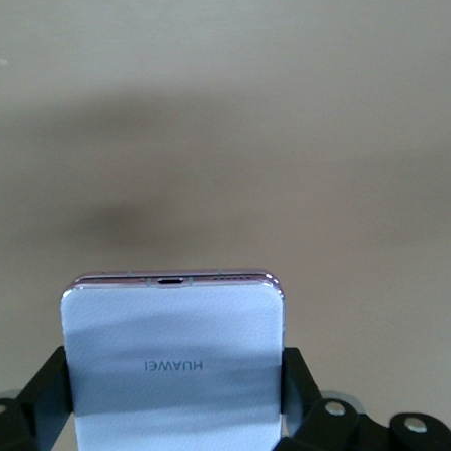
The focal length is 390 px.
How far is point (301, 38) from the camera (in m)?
0.294
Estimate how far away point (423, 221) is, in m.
0.373
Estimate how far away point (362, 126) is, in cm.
32.8
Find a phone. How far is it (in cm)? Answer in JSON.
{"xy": [175, 352], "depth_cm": 13.0}
